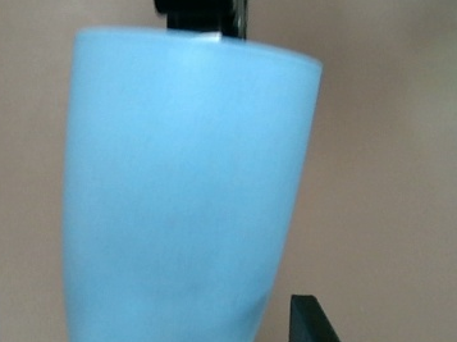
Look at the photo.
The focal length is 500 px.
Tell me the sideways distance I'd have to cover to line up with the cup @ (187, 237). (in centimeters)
1.3 cm right
